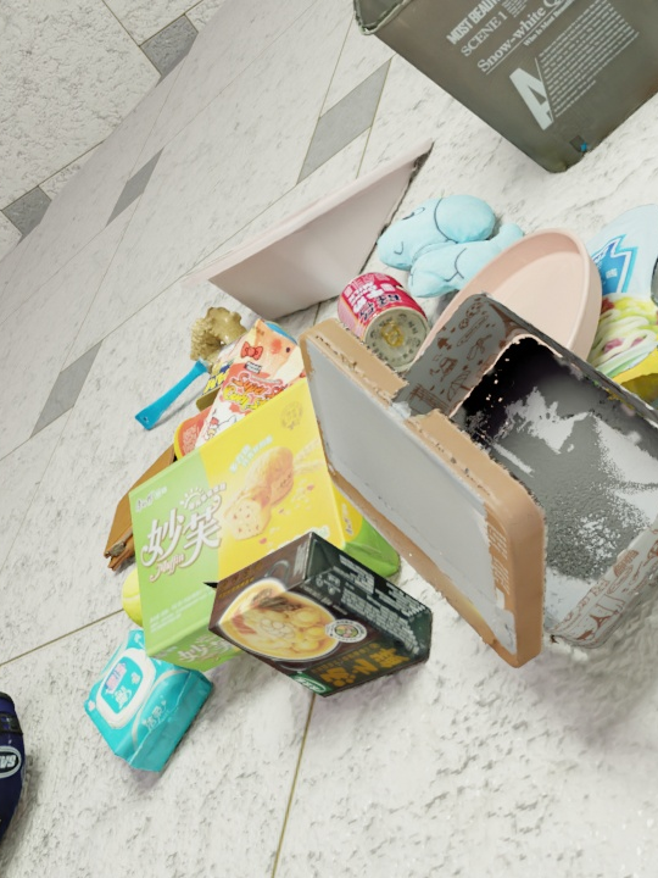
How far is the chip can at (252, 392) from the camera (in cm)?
108.1
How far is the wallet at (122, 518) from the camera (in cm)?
123.4
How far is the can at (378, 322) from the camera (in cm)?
99.1
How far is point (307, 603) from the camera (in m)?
0.74
